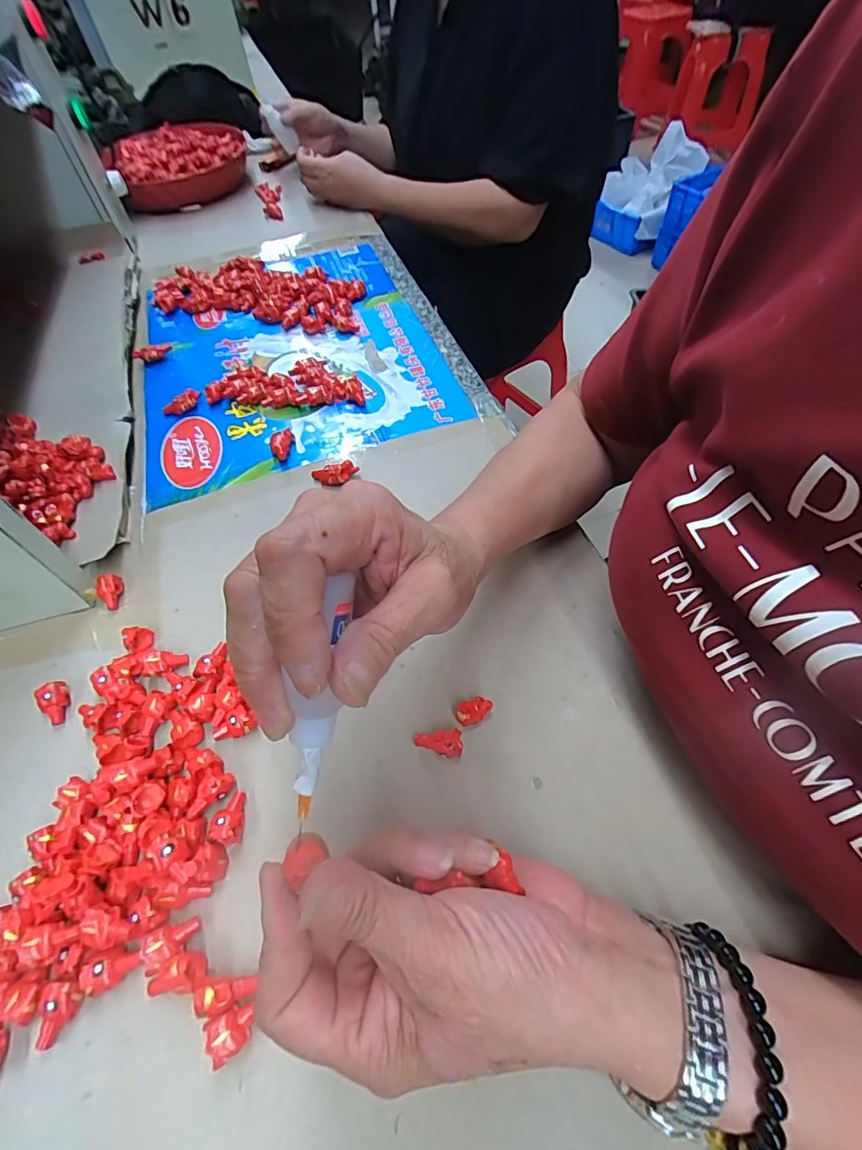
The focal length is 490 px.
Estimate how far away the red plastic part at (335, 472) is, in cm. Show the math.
Edge pixels: (313, 480), (359, 469)
Real size ≈ 3.9 cm
Size in the image = sqrt((359 - 313)^2 + (480 - 469)^2) = 47 px
Distance from the camera = focal length * real size / size in the image = 490 * 3.9 / 47 = 40.7 cm
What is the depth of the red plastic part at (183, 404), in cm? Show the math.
Edge pixels: (164, 414), (200, 393)
Real size ≈ 4.0 cm
Size in the image = sqrt((200 - 164)^2 + (414 - 393)^2) = 42 px
Distance from the camera = focal length * real size / size in the image = 490 * 4.0 / 42 = 46.7 cm
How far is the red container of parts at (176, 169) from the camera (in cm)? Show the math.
Edge pixels: (109, 168), (244, 136)
Real size ≈ 22.6 cm
Size in the image = sqrt((244 - 109)^2 + (168 - 136)^2) = 139 px
Distance from the camera = focal length * real size / size in the image = 490 * 22.6 / 139 = 79.7 cm
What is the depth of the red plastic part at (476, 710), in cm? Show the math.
Edge pixels: (454, 711), (491, 711)
Real size ≈ 2.2 cm
Size in the image = 491 - 454 = 37 px
Distance from the camera = focal length * real size / size in the image = 490 * 2.2 / 37 = 29.1 cm
